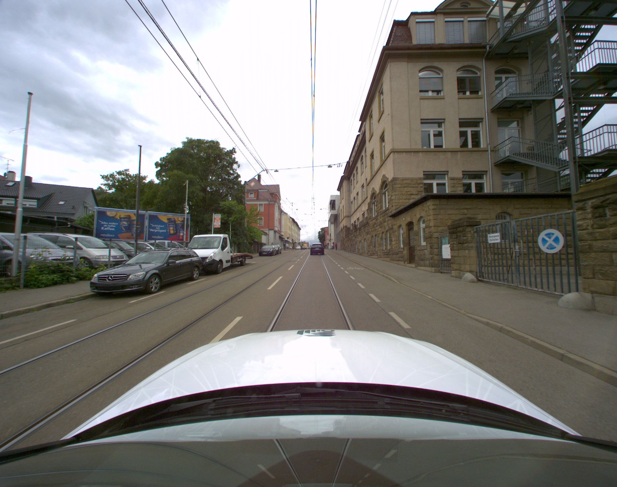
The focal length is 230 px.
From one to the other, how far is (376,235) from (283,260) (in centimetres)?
897

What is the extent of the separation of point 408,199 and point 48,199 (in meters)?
42.8

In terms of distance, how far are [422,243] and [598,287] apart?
788 cm

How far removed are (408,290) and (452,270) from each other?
10.2 ft

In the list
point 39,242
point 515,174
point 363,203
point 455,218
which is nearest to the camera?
point 39,242

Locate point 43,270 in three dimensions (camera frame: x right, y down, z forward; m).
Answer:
(-9.42, 0.97, 8.08)

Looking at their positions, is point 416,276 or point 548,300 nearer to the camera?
point 548,300

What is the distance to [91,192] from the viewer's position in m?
33.9

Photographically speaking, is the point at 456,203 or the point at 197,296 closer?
the point at 197,296

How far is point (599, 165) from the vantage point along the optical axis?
38.2 feet

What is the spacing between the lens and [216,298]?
6632mm

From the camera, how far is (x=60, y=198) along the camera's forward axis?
30.4 metres

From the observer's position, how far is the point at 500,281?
7301 mm

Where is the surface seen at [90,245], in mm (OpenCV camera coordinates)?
(-9193, 114, 9532)

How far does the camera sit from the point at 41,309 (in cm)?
598

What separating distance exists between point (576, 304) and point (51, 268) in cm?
1521

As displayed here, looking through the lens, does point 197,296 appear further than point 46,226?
No

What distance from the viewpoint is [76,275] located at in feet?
29.6

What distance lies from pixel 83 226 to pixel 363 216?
30329 millimetres

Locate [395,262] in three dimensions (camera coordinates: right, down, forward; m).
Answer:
(5.73, 1.42, 15.98)

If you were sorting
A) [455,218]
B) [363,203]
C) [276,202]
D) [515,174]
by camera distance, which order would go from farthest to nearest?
[276,202], [363,203], [515,174], [455,218]

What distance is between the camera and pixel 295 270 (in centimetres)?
1364

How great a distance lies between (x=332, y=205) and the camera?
6280cm
